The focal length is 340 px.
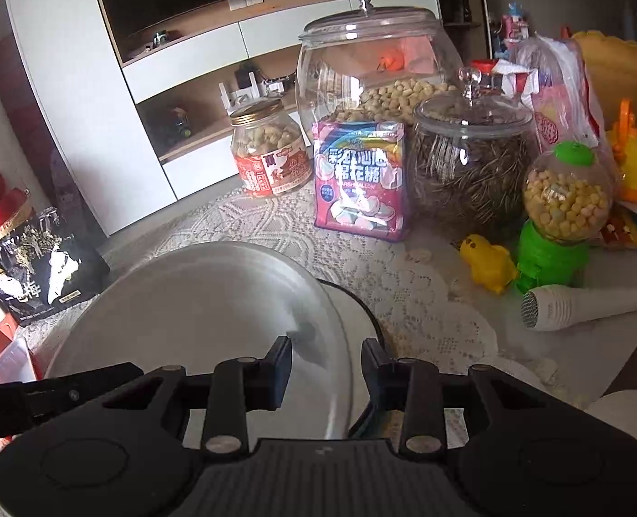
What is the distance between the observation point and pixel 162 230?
1.838 feet

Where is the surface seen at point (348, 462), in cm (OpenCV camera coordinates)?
(0.5, 3.3, 4.8)

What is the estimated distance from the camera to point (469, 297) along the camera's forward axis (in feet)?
0.994

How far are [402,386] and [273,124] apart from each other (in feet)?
1.589

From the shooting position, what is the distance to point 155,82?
1.285 metres

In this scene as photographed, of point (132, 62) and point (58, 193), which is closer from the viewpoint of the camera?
point (132, 62)

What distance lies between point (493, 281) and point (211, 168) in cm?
159.5

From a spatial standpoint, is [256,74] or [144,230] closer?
[144,230]

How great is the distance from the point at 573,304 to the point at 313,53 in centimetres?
46.3

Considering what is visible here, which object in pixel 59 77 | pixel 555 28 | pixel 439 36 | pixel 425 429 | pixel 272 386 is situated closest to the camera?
pixel 425 429

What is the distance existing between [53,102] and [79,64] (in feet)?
0.731

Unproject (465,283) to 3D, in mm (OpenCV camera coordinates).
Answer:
(147, 25, 319)

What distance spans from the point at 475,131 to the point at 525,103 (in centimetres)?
11.8

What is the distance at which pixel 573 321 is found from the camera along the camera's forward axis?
23.7 cm

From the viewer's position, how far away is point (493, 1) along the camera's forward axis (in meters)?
1.672

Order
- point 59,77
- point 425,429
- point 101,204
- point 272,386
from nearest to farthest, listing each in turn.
point 425,429, point 272,386, point 59,77, point 101,204

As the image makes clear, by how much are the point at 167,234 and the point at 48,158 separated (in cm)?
154.8

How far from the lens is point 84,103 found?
46.56 inches

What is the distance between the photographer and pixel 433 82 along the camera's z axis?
1.297 ft

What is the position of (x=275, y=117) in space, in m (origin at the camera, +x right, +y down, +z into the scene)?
(-0.067, -0.218, 0.493)

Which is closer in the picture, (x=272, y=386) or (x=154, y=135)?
(x=272, y=386)

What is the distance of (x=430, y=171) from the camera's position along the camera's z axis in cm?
32.6

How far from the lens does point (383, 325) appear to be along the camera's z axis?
308 millimetres
